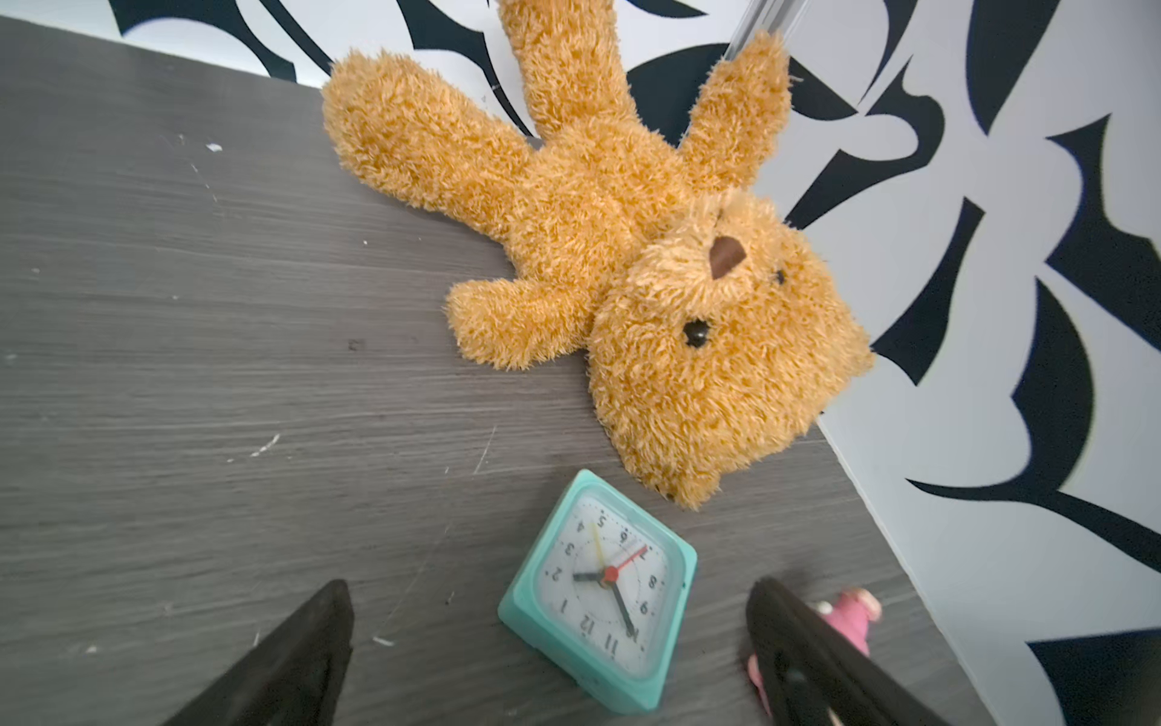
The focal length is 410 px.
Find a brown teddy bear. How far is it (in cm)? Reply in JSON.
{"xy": [667, 276], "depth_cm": 17.5}
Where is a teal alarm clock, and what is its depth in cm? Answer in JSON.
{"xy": [598, 591], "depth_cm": 14.9}
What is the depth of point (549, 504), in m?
0.19
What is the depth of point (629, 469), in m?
0.21
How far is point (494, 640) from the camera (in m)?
0.15
